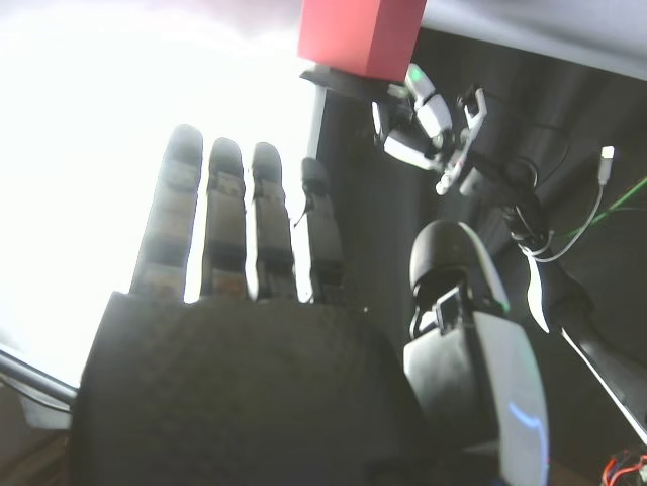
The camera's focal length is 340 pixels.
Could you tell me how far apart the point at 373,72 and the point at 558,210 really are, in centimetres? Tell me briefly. The point at 558,210 lies at a distance from the point at 373,72 of about 87.1 cm.
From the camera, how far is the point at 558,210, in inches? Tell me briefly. From the viewpoint of this photo, the point at 558,210 is 38.8 in away.
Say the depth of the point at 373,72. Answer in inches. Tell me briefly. The point at 373,72 is at a depth of 14.9 in.
